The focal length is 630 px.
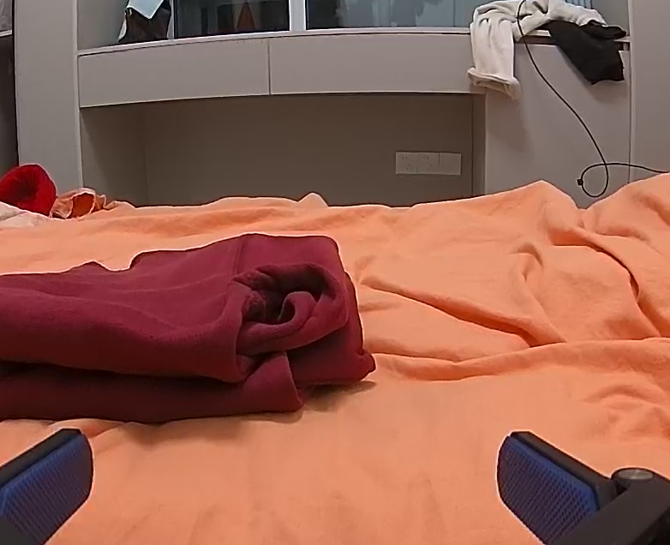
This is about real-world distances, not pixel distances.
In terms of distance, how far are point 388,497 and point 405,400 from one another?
0.101m

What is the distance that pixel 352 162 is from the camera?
2.480m

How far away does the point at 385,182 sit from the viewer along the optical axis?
2.478 meters

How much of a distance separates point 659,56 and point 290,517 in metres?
1.996

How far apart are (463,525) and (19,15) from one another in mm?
2363

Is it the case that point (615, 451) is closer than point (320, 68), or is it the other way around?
point (615, 451)

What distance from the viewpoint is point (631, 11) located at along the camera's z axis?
1.719m

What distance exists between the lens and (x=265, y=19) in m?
2.615

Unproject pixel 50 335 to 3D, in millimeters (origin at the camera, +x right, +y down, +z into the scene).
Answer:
(-135, 30, 278)

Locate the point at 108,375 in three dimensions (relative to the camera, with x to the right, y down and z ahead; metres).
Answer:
(-0.109, 0.050, 0.289)

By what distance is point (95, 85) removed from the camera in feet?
6.621

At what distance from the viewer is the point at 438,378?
372 millimetres

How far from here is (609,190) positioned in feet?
6.056

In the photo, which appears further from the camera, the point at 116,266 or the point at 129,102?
the point at 129,102

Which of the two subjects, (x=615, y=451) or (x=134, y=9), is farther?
(x=134, y=9)

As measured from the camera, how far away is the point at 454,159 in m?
2.426

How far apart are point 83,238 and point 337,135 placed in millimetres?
1850

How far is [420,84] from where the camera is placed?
73.71 inches

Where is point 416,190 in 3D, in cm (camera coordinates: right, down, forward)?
(32.2, -32.1, 246.6)

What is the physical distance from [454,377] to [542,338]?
0.081 meters

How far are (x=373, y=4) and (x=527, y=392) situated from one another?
2628 mm

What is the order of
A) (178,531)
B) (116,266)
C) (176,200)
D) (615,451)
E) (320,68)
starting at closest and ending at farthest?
(178,531)
(615,451)
(116,266)
(320,68)
(176,200)

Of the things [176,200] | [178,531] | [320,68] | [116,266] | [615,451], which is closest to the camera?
[178,531]
